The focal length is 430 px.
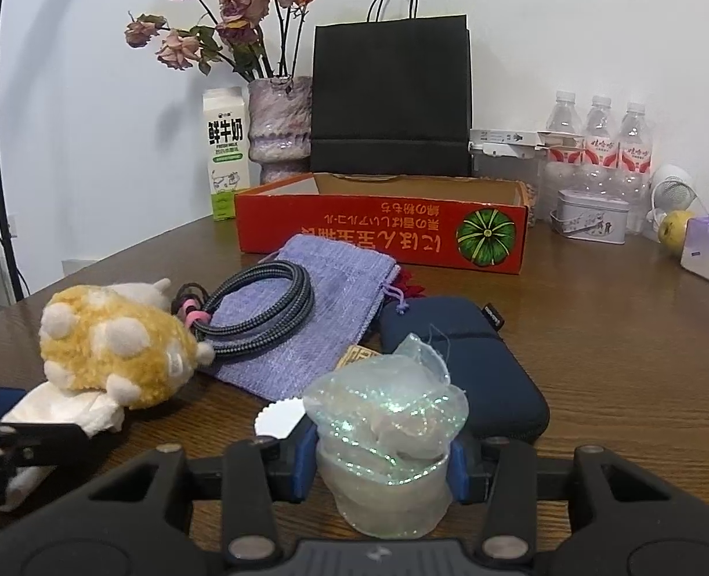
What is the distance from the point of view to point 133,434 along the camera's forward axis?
20.3 centimetres

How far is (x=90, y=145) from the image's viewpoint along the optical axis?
3.261 feet

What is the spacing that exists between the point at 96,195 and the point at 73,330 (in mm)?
1067

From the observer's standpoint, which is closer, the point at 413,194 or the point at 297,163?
the point at 413,194

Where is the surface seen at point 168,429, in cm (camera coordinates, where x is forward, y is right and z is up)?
(20.8, -10.1, -7.4)

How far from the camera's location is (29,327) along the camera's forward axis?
33.7 centimetres

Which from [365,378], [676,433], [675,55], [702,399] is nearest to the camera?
[365,378]

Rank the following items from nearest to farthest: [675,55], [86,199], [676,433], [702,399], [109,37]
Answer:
1. [676,433]
2. [702,399]
3. [675,55]
4. [109,37]
5. [86,199]

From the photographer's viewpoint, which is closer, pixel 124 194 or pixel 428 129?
pixel 428 129

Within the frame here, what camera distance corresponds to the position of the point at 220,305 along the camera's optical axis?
28.3 centimetres

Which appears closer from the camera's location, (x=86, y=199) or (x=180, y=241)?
(x=180, y=241)

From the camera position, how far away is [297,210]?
18.42 inches

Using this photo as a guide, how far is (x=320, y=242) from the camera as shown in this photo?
327 millimetres

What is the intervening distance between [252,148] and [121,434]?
23.53 inches

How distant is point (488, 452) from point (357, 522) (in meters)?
0.05

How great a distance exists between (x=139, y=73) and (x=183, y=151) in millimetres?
257

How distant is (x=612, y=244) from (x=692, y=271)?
0.431ft

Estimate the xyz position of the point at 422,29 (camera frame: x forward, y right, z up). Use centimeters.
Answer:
(56.3, 9.6, 39.3)

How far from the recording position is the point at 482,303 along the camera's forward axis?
1.153 ft

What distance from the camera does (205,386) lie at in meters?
0.25

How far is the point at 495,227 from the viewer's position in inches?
15.96

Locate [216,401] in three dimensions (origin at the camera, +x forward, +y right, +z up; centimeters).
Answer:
(23.3, -8.0, -6.4)
